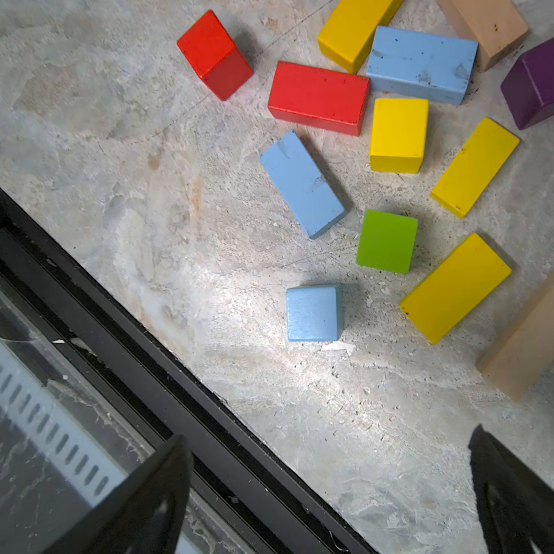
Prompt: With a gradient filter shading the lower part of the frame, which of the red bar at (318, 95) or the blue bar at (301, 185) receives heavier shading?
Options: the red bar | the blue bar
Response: the blue bar

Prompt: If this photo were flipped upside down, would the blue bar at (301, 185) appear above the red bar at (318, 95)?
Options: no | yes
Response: yes

